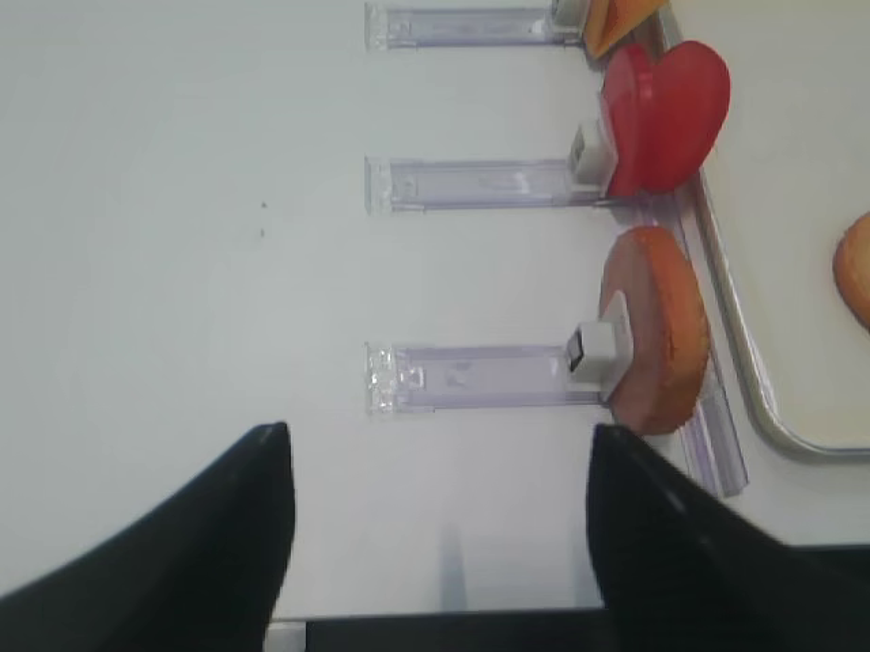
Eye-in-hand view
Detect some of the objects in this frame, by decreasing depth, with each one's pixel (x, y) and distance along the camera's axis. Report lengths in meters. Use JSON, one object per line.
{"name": "clear plastic rail", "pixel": [386, 27], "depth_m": 0.485}
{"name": "white tray", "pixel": [787, 171], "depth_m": 0.431}
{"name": "clear plastic rail", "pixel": [392, 185], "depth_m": 0.419}
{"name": "red heart", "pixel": [666, 117], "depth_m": 0.359}
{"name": "clear plastic rail", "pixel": [398, 379], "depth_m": 0.358}
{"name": "brown round disc", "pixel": [661, 387], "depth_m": 0.276}

